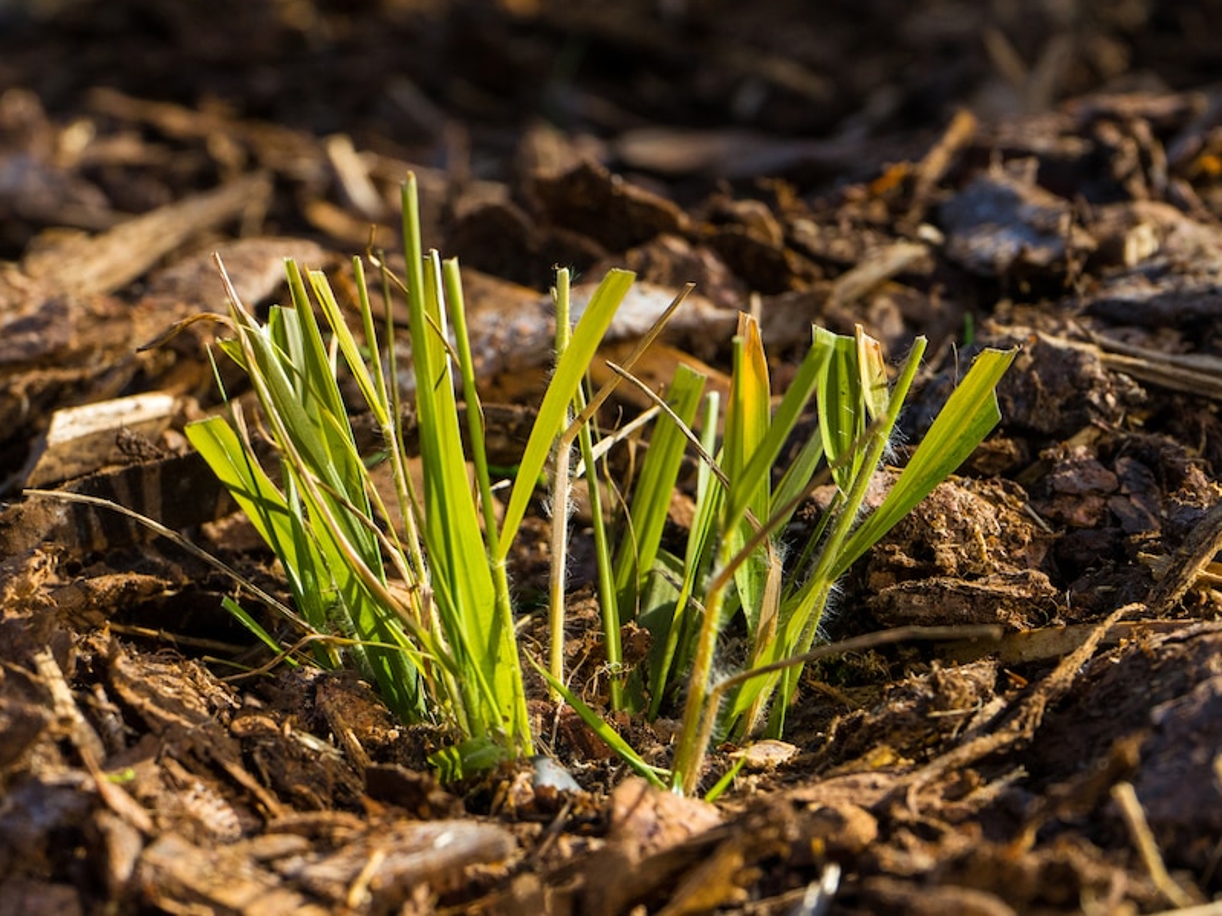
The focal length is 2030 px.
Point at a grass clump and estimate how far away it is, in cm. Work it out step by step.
Position in the image: (464, 539)
Endpoints: (219, 477), (898, 520)
Size in pixels = sqrt((898 - 219)^2 + (520 - 477)^2) = 680 px
Actual size ≈ 13.7 cm
Depth = focal length * actual size / size in pixels = 2030 * 13.7 / 680 = 40.9 cm
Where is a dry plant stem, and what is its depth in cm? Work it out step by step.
Position in the image: (557, 509)
Endpoints: (554, 702), (563, 268)
Size in pixels = sqrt((563 - 554)^2 + (702 - 268)^2) = 434 px
Actual size ≈ 8.5 cm
Depth = focal length * actual size / size in pixels = 2030 * 8.5 / 434 = 39.8 cm
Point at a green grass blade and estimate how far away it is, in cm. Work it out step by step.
Position in the image: (456, 516)
Endpoints: (410, 176), (516, 750)
Size in pixels = sqrt((516 - 410)^2 + (750 - 176)^2) = 584 px
Actual size ≈ 11.2 cm
Depth = focal length * actual size / size in pixels = 2030 * 11.2 / 584 = 38.9 cm
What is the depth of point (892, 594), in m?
0.442
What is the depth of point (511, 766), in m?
0.396
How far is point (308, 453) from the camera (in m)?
0.410
